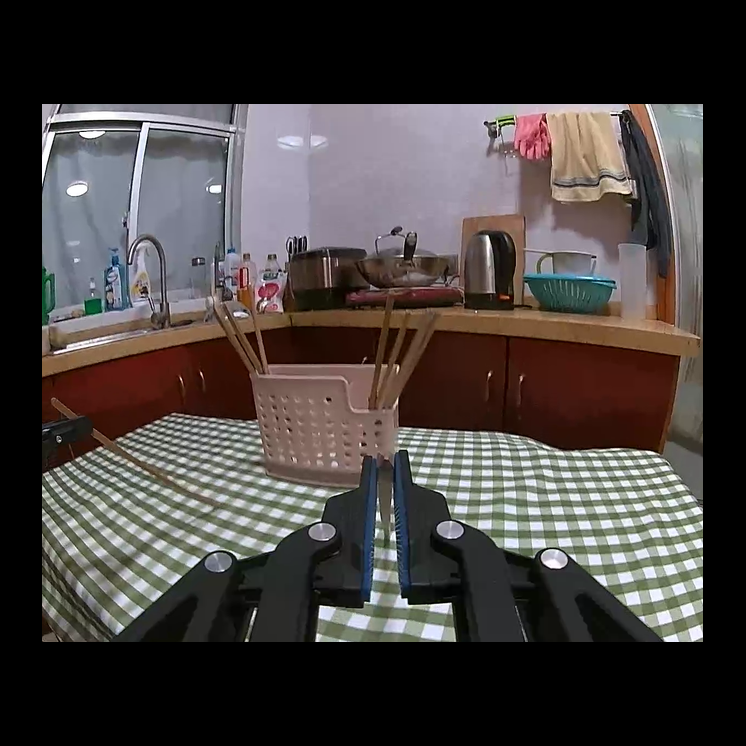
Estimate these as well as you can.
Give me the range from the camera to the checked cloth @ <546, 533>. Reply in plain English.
The scene depth at the checked cloth @ <546, 533> is 28.7 cm.
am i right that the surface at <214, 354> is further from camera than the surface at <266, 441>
yes
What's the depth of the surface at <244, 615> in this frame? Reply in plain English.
The surface at <244, 615> is at a depth of 6.1 cm.
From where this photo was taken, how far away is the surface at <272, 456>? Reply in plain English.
The surface at <272, 456> has a depth from the camera of 43.8 cm.
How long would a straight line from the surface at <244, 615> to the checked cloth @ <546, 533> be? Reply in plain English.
The Euclidean distance from the surface at <244, 615> to the checked cloth @ <546, 533> measures 32.8 cm.
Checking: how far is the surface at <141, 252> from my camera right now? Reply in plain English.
The distance between the camera and the surface at <141, 252> comes out to 115.2 cm.
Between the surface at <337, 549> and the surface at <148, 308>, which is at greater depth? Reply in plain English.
In terms of distance to the camera, between the surface at <337, 549> and the surface at <148, 308> the larger belongs to the surface at <148, 308>.
